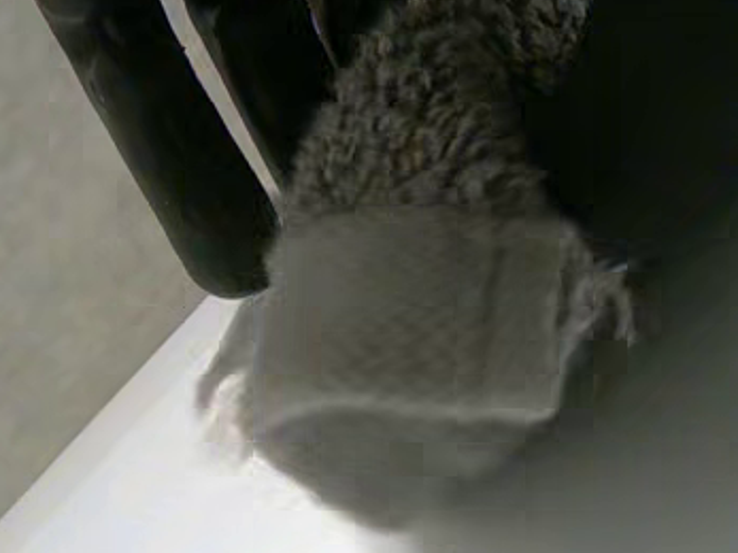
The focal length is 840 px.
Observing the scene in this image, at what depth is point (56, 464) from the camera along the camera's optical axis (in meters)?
0.605

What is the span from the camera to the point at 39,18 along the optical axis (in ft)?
2.031

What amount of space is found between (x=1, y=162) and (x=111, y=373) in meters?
0.167

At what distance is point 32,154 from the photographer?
2.036 ft

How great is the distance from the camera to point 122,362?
24.87 inches

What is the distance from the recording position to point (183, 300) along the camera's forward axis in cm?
64.2

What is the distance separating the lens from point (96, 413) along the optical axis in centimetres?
62.7

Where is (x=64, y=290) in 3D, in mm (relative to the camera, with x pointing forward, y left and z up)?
(624, 216, -10)

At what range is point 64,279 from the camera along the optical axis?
624mm

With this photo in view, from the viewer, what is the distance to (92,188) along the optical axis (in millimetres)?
629

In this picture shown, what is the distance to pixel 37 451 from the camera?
2.026 feet

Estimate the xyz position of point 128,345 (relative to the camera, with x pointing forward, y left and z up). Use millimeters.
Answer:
(633, 174, -51)

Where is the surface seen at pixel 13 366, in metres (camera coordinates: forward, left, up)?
(0.615, 0.248, -0.064)

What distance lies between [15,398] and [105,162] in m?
0.179
